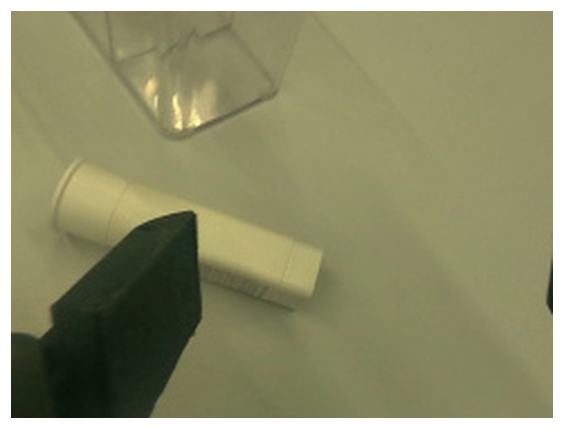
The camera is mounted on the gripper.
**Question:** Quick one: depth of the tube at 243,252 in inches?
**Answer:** ~7 in

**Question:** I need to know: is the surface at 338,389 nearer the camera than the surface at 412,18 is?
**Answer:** Yes

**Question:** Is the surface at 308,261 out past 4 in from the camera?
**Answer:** Yes

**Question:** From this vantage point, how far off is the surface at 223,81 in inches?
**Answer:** ~7 in

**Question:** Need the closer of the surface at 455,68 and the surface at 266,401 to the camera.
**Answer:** The surface at 266,401

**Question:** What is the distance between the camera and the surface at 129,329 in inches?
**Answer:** ~3 in

